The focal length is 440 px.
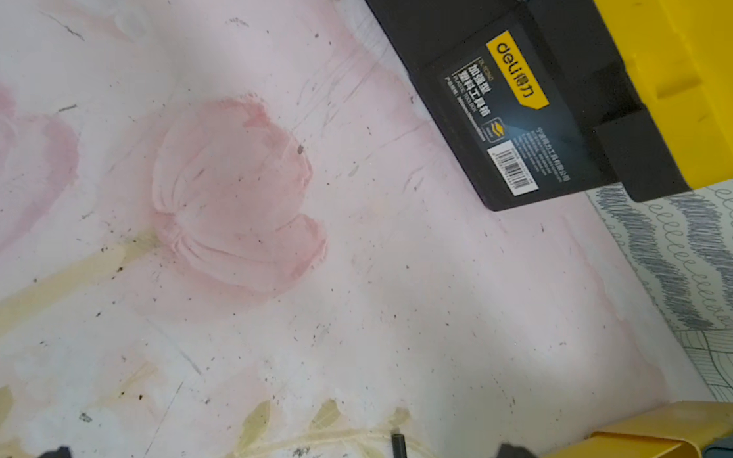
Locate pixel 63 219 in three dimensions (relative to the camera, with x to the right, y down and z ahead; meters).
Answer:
(-0.134, -0.004, 0.174)

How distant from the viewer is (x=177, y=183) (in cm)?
21.5

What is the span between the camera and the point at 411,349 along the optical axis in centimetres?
30.5

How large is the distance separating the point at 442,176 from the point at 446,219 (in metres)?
0.034

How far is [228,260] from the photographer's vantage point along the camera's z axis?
226 mm

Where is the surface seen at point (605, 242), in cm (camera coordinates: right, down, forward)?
(25.5, 1.3, 54.6)

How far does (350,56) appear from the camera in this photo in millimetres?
329

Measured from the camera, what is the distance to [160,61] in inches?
8.77

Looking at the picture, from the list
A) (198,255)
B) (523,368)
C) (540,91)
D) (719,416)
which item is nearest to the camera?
(198,255)

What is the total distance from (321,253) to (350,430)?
9.6cm

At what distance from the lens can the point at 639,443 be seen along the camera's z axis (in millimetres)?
383

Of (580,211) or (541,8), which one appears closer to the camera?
(541,8)

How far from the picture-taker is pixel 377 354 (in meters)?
0.283

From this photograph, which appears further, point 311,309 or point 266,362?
point 311,309

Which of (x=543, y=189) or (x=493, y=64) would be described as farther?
(x=543, y=189)

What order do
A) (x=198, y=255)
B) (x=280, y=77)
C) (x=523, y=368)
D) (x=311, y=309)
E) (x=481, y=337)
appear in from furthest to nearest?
(x=523, y=368) > (x=481, y=337) > (x=280, y=77) > (x=311, y=309) > (x=198, y=255)

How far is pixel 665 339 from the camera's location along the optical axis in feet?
1.946

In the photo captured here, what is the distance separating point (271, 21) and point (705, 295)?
1.955 feet

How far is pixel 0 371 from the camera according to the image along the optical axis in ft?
0.486

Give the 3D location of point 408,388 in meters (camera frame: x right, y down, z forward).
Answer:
(0.024, 0.095, 0.295)

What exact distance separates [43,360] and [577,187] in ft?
1.123

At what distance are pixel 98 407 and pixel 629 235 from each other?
0.604 metres

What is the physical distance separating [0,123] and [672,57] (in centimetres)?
33.7
